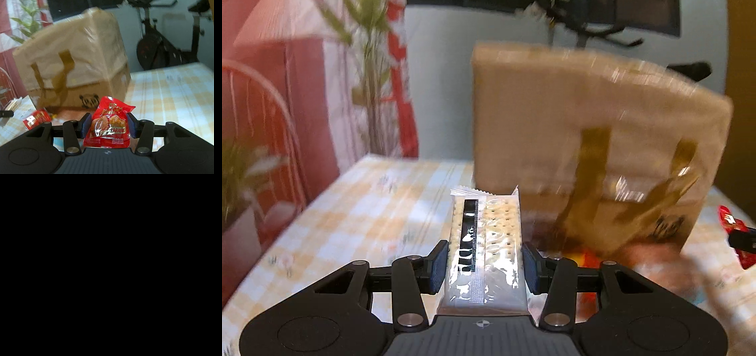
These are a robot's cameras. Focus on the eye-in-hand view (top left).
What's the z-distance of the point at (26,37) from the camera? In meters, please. Approximately 0.629 m.
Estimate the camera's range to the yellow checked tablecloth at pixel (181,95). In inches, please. 9.8 in.
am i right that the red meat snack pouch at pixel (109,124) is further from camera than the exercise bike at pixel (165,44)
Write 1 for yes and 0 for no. 0
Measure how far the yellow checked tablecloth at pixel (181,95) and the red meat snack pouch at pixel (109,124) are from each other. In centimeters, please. About 22.1 cm apart.
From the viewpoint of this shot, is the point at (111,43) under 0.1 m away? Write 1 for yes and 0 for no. 0
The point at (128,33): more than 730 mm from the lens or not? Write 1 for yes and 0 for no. 1
